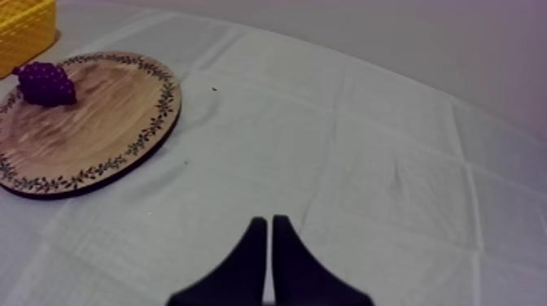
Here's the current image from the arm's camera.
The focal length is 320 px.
Which one is less deep in the scene, pixel (92, 96) or pixel (214, 56)?
pixel (92, 96)
I want to know how far the board at (89, 118) is from pixel (195, 136).
0.137 m
the depth at the board at (89, 118)?
0.330 m
Between pixel (49, 81) and pixel (277, 232), which is at greater depth?
pixel (49, 81)
Estimate the true distance between pixel (277, 232) and pixel (389, 225).
0.258 m
Find the depth of pixel (389, 225).
0.326 m
Quick one: depth of pixel (195, 136)?
0.355 m
Taking depth into account, what's the distance between pixel (214, 56) and pixel (194, 265)?
0.347 m
